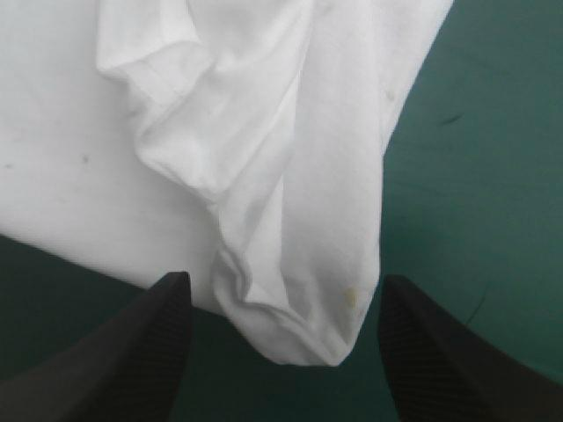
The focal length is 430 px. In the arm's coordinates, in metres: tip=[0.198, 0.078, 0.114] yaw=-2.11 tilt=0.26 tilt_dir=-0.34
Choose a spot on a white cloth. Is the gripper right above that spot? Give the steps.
White cloth: at (266, 101)
Going straight down, the gripper lands at: (288, 276)
Gap right in the picture ~ -0.008 m
Gap up in the picture ~ 0.058 m
Picture right, in the arm's axes = (cos(yaw), sin(yaw)) = (cos(-2.11), sin(-2.11)) = (-0.513, -0.858)
Picture up, in the arm's axes = (-sin(yaw), cos(yaw)) = (0.858, -0.513)
Move = gap right * picture right + gap up * picture up = -0.008 * (-0.513, -0.858) + 0.058 * (0.858, -0.513) = (0.054, -0.023) m
New position = tip + move = (0.198, 0.078) + (0.054, -0.023) = (0.252, 0.055) m
Distance to move = sqrt(0.054**2 + (-0.023)**2) = 0.059 m
Lined up (within 0.02 m)? 0.059 >= 0.02, so no
